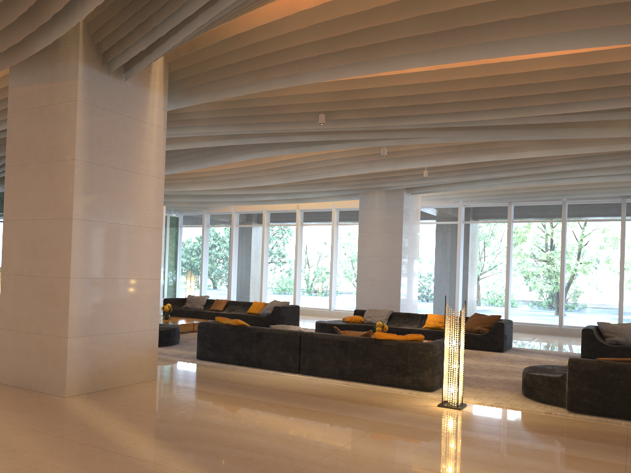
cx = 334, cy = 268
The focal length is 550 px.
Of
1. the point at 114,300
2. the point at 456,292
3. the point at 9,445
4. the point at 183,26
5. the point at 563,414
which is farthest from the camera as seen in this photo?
the point at 456,292

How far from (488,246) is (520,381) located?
27.7ft

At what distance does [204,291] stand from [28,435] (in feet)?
52.7

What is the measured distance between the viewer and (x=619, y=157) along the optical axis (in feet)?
31.4

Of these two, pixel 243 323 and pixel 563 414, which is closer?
pixel 563 414

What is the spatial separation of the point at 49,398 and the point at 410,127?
565 cm

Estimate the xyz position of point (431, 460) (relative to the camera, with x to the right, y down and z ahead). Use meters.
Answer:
(0.73, 1.46, 4.13)

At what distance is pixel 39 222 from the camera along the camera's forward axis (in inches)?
236

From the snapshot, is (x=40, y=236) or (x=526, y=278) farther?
(x=526, y=278)

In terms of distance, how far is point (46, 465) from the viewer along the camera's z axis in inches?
148

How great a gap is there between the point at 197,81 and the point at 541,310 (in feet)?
37.0

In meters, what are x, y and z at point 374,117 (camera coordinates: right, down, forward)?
(0.57, -2.13, 7.74)

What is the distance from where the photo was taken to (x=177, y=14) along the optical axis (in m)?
4.73

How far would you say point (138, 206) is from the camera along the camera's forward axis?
21.3 feet

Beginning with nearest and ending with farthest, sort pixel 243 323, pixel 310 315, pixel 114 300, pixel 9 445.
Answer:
pixel 9 445
pixel 114 300
pixel 243 323
pixel 310 315

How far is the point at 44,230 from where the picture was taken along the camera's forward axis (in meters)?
5.95

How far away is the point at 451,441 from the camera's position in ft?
15.3

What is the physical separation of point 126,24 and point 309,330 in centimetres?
880

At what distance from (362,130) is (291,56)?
2.72m

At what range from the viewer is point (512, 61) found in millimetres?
6459

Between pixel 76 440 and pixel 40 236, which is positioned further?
pixel 40 236

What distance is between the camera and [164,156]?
6813mm

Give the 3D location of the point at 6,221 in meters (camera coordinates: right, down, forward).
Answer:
(-3.78, -0.54, 6.30)
